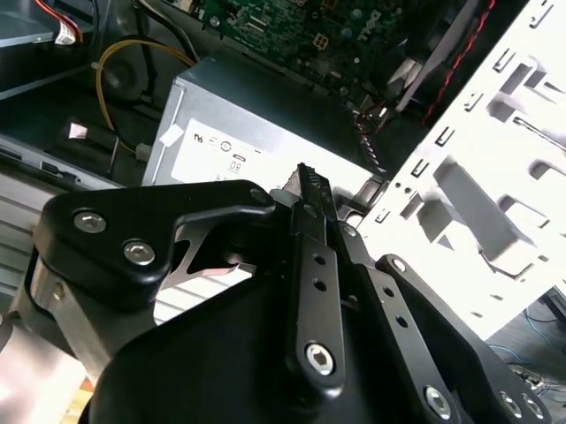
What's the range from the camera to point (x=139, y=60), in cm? 33.5 centimetres
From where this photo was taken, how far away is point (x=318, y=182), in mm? 155 millimetres
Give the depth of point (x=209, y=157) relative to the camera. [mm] 220 millimetres
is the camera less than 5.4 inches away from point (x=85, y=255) yes
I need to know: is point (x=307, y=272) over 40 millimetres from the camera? yes
